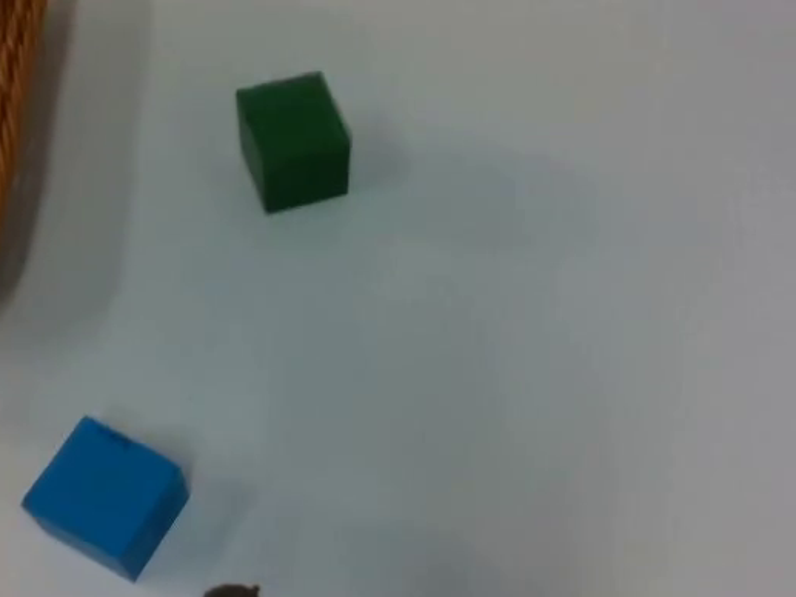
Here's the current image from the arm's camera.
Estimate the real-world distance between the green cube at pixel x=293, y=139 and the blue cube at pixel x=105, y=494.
0.206 m
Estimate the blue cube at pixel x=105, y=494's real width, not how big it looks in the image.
0.061 m
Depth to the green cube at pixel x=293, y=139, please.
0.480 m
